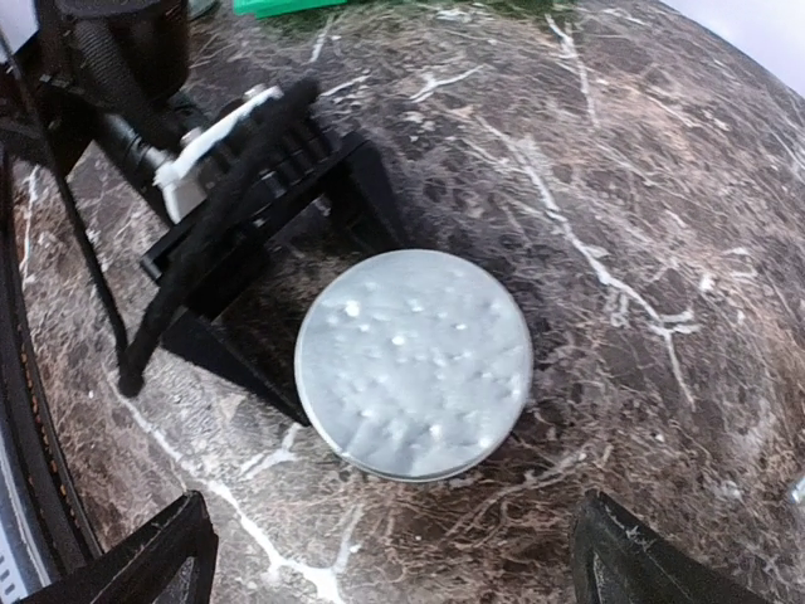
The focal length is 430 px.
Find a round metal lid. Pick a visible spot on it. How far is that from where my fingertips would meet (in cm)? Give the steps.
Where the fingertips would meet: at (392, 521), depth ≈ 9.4 cm
Round metal lid: at (415, 342), depth ≈ 14.9 cm
Forward = object depth - fingertip depth = 14.9 - 9.4 = 5.5 cm
Right of the fingertips ≈ 0.8 cm
Down from the fingertips ≈ -3.8 cm
Straight-line distance = sqrt(forward^2 + right^2 + down^2) = sqrt(5.5^2 + 0.8^2 + (-3.8)^2) = 6.7 cm
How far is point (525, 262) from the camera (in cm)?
23.1
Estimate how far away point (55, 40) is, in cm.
12.3
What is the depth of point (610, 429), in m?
0.188
